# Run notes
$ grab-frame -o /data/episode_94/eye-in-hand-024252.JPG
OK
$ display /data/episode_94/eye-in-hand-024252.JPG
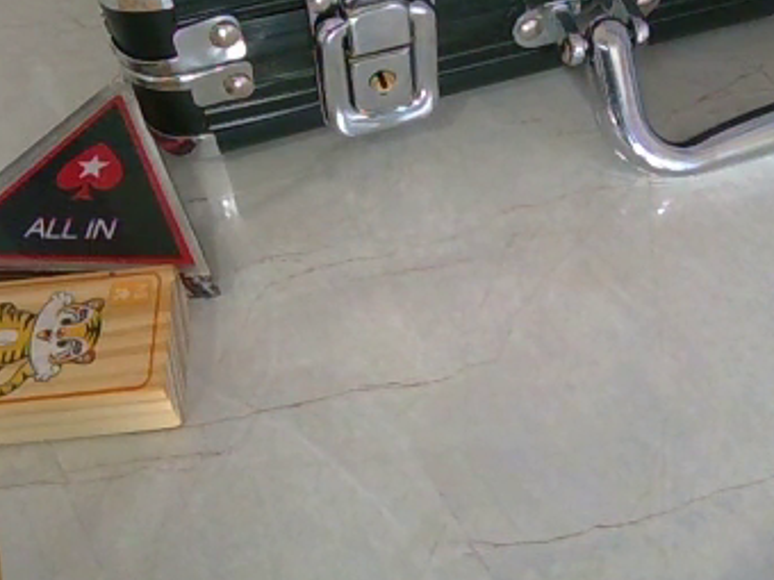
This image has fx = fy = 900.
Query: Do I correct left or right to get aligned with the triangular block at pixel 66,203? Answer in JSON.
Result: {"estimate": "left"}
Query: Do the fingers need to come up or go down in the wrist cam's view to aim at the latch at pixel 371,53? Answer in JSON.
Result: {"estimate": "up"}
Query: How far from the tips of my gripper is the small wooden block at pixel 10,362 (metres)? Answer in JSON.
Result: {"estimate_m": 0.108}
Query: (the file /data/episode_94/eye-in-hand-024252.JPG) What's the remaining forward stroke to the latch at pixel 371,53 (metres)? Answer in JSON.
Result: {"estimate_m": 0.117}
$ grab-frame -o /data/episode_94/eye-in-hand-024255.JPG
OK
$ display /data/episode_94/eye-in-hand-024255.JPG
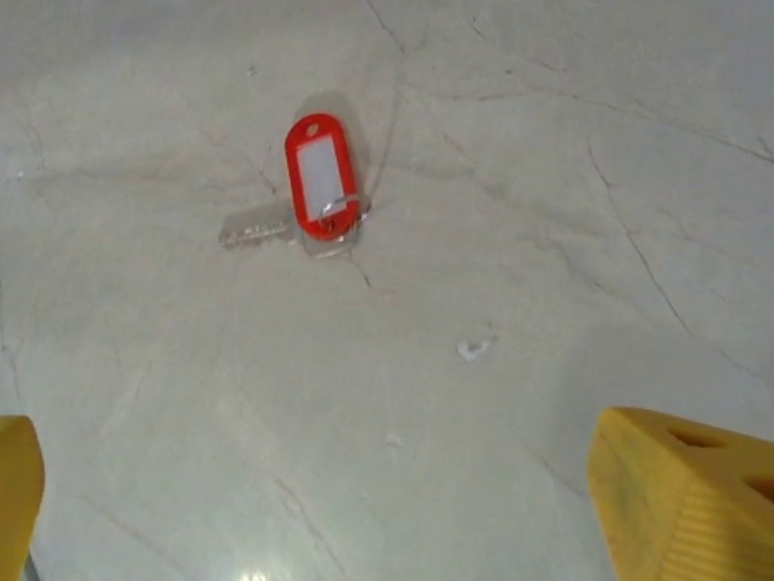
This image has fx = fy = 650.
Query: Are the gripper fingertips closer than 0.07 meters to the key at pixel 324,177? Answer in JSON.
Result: {"estimate": false}
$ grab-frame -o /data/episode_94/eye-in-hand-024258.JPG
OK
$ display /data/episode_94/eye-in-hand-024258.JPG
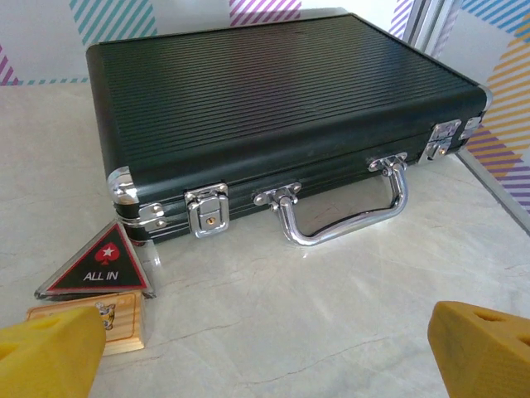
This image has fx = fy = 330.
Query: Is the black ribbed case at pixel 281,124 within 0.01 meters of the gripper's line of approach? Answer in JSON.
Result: {"estimate": false}
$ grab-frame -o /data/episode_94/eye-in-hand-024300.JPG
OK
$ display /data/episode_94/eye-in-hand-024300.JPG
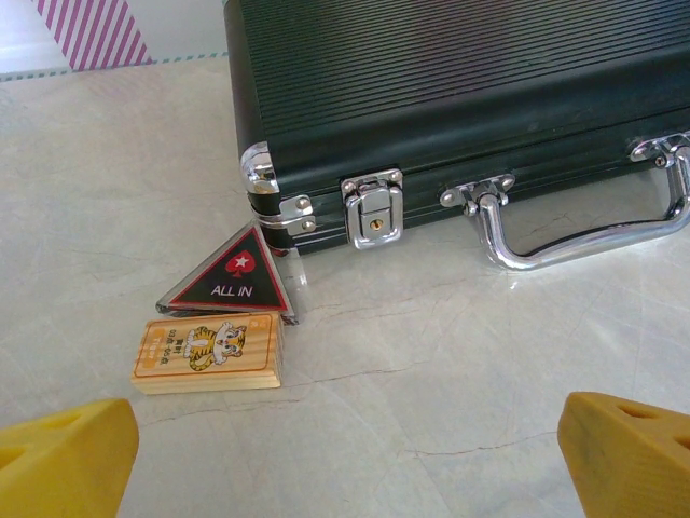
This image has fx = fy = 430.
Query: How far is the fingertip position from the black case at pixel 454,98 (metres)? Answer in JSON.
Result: {"estimate_m": 0.143}
